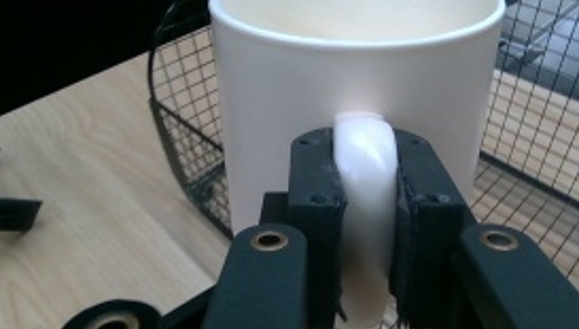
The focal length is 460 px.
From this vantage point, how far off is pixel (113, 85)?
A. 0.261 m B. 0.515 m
B

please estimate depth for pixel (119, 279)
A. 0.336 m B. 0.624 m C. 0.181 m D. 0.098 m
A

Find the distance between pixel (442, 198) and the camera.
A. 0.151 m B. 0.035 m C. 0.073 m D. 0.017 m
C

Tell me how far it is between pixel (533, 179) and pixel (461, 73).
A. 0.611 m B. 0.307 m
B

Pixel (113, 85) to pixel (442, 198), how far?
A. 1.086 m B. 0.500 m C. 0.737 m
B

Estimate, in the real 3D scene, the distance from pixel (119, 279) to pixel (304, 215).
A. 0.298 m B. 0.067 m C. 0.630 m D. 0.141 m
A

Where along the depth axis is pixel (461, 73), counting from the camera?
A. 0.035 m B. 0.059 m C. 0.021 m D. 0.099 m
D

